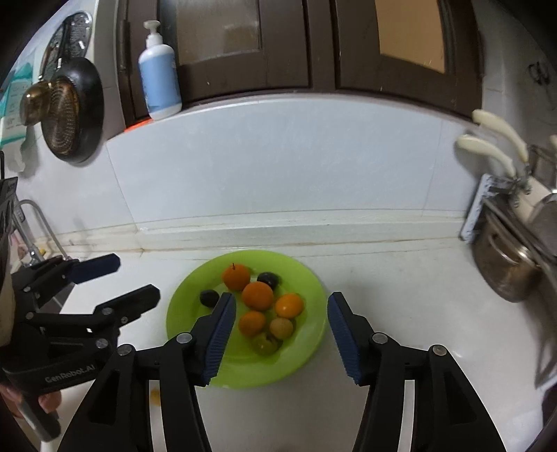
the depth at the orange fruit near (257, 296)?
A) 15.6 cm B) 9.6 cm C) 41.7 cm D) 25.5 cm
D
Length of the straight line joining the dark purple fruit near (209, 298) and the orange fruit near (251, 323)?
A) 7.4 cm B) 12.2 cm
A
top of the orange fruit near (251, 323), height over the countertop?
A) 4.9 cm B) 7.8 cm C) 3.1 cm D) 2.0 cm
C
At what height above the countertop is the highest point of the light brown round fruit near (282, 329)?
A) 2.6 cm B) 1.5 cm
A
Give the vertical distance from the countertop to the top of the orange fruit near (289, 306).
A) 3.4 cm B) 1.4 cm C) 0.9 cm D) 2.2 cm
A
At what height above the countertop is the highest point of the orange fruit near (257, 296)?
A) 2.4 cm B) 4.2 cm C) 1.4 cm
B
